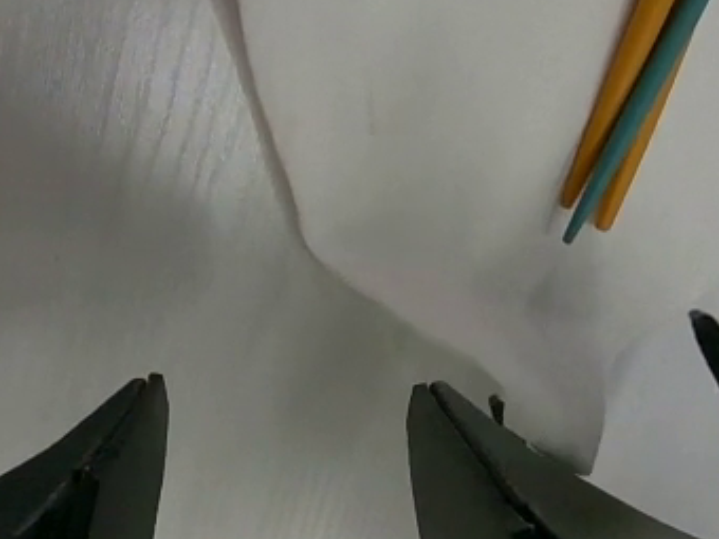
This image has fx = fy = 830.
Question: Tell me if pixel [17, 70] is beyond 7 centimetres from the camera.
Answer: yes

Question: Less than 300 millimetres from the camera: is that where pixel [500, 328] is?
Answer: yes

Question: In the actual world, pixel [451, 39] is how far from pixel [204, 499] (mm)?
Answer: about 124 millimetres

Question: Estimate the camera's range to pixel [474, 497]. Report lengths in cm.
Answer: about 9.8 centimetres

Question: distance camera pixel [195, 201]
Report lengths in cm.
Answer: about 17.1 centimetres

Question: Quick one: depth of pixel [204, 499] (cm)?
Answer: about 20.1 centimetres

